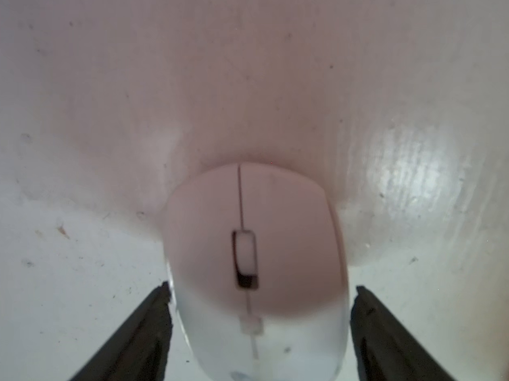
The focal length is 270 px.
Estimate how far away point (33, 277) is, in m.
0.134
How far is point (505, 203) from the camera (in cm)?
8.5
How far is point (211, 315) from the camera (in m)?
0.085
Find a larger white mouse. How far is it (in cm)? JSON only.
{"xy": [252, 243], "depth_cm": 7.9}
